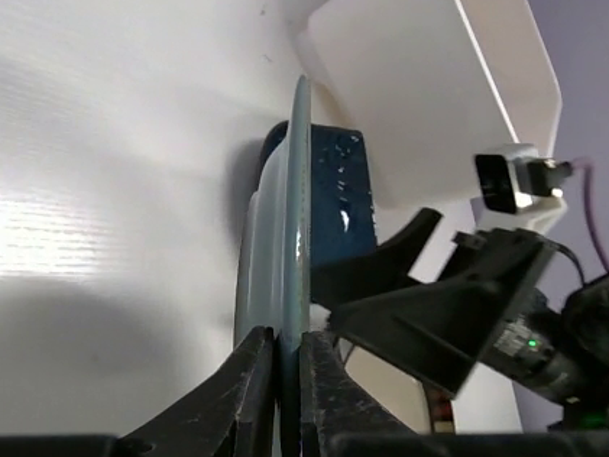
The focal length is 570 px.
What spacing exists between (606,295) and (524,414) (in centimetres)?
55.3

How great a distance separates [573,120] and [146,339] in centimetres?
71.9

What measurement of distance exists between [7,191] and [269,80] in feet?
0.94

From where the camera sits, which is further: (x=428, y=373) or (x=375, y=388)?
(x=375, y=388)

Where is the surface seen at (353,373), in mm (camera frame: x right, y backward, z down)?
(43, -483, 126)

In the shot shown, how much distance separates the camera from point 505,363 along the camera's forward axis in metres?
0.35

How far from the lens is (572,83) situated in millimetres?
829

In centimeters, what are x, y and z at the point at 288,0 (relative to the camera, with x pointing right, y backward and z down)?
(-1.6, -60.0, -23.2)

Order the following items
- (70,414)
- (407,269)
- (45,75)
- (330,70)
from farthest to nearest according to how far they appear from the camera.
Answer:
(330,70), (407,269), (45,75), (70,414)

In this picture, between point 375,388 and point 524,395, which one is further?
point 524,395

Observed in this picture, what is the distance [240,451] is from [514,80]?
0.81 m

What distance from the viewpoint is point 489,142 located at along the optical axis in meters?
0.52

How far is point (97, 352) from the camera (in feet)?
1.01

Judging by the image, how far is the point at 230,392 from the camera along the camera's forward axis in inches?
3.78

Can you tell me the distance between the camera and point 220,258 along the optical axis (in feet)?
1.34

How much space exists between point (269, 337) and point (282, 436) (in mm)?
23

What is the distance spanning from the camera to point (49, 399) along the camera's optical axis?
27.9cm

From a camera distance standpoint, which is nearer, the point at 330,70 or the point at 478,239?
the point at 478,239

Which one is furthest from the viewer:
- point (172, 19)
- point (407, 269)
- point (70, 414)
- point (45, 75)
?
point (172, 19)

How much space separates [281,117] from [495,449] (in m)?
0.51

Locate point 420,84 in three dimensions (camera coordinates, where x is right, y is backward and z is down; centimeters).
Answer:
(10.7, -53.2, -13.1)

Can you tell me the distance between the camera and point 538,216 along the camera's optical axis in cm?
35.7

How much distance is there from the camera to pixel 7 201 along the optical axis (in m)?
0.30
